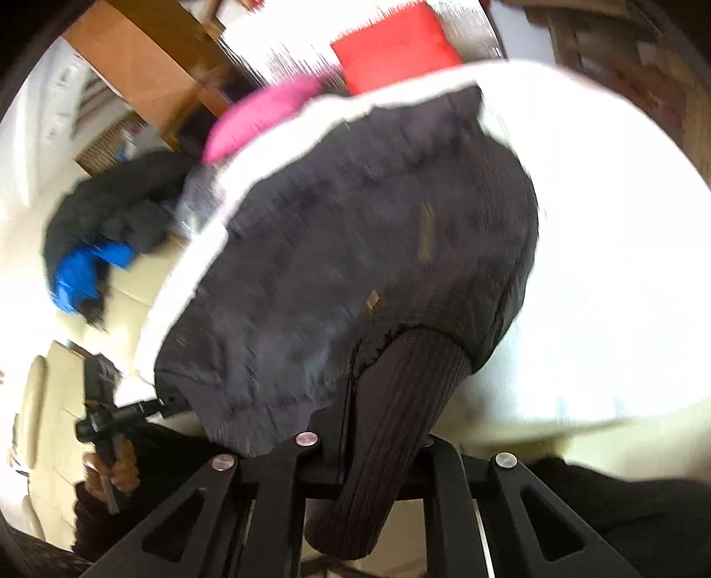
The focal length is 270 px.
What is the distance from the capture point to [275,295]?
269mm

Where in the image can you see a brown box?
[147,58]

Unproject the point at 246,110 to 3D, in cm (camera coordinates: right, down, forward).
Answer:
(-35.4, -63.5, 63.1)

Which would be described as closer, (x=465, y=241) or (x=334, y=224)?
(x=465, y=241)

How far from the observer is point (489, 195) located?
19.5 centimetres

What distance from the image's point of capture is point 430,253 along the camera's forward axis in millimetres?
189

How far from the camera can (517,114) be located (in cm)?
25.7

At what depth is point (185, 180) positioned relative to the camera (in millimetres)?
748

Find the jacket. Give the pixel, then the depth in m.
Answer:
(356,231), 0.252 m

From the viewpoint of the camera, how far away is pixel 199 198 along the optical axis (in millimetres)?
752

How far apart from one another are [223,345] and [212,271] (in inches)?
6.90

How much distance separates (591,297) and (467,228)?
10.3 cm

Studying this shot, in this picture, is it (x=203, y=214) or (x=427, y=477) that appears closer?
(x=427, y=477)

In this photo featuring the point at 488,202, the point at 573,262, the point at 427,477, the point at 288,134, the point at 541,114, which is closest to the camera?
the point at 427,477

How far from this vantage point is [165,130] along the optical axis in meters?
0.804

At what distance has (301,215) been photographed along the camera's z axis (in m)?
0.327

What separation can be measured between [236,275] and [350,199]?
18.1 cm

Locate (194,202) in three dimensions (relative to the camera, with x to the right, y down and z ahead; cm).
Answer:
(-54.9, -36.8, 73.8)

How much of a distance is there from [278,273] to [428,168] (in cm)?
19.6
